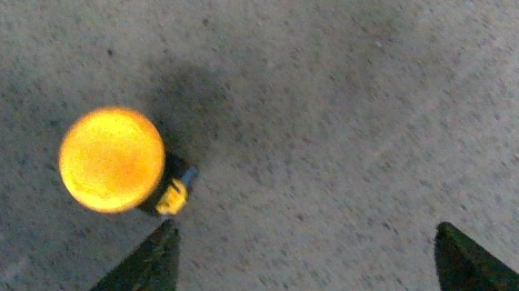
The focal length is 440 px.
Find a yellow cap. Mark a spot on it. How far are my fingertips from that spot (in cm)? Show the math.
Where the fingertips would meet: pixel (306, 234), depth ≈ 10.0 cm
Yellow cap: pixel (111, 154), depth ≈ 15.6 cm
Ahead = object depth - fingertip depth = 15.6 - 10.0 = 5.6 cm
Right of the fingertips ≈ -6.4 cm
Down from the fingertips ≈ -1.6 cm
Distance = sqrt(ahead^2 + right^2 + down^2) = sqrt(5.6^2 + (-6.4)^2 + (-1.6)^2) = 8.7 cm
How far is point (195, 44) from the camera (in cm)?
24.1
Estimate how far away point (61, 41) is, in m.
0.240
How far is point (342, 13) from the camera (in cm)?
24.7
